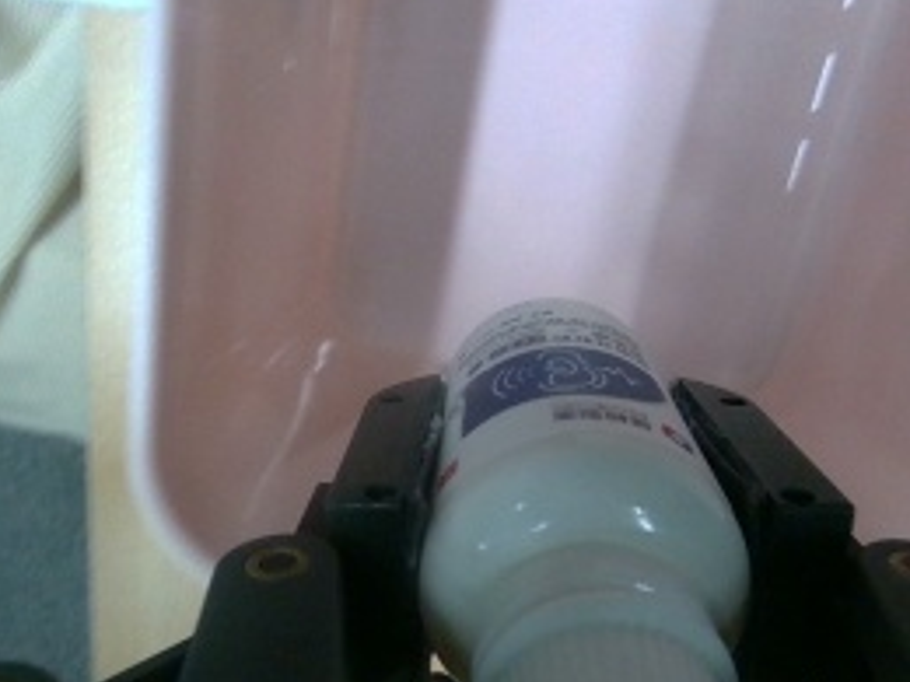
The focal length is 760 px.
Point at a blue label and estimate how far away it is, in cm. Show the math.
Position in the image: (554, 372)
Endpoints: (468, 397), (641, 369)
Span in the image = sqrt((641 - 468)^2 + (397 - 369)^2) = 175 px
Actual span ≈ 2.1 cm
Distance from the camera = focal length * actual span / span in the image = 760 * 2.1 / 175 = 9.1 cm
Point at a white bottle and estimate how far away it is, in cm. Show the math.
Position in the image: (586, 557)
Endpoints: (424, 567), (743, 562)
Span in the image = sqrt((743 - 424)^2 + (567 - 562)^2) = 319 px
Actual span ≈ 3.1 cm
Distance from the camera = focal length * actual span / span in the image = 760 * 3.1 / 319 = 7.4 cm
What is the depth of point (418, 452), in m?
0.086
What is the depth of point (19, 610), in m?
1.005
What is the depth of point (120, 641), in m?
0.285
